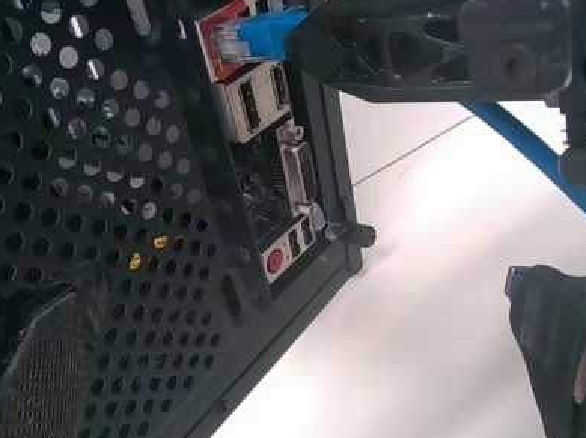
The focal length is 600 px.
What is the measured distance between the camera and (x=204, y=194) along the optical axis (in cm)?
18.6

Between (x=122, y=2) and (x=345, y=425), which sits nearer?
(x=122, y=2)

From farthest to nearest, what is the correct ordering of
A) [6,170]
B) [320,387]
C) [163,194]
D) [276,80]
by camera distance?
[320,387] > [276,80] > [163,194] > [6,170]

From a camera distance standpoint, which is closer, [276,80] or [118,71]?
[118,71]

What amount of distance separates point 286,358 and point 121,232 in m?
0.101

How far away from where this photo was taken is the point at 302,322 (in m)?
0.246

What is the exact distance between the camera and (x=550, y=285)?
9.0cm

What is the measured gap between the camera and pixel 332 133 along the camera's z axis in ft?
0.760

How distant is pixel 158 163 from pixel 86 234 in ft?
0.097

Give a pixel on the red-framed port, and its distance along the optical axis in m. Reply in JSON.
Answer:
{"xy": [213, 21], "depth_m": 0.170}

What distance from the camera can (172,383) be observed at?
0.192 meters

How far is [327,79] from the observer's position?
145 mm

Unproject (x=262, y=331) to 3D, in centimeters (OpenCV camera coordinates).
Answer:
(-1.2, 4.3, 22.6)

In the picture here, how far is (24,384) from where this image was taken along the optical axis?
0.219ft

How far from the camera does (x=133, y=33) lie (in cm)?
15.2

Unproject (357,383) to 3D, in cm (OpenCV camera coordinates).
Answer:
(2.4, 6.2, 22.2)

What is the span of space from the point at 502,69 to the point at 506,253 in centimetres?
20.1

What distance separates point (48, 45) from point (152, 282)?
0.074 m
